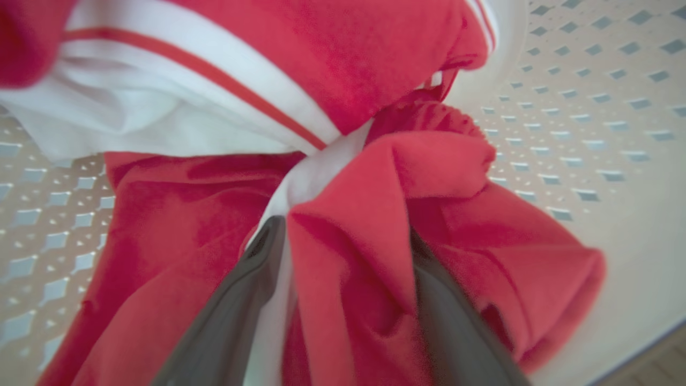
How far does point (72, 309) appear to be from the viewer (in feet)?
0.336

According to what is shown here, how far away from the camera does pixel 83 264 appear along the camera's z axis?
0.115 metres

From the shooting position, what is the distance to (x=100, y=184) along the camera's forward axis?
139 millimetres
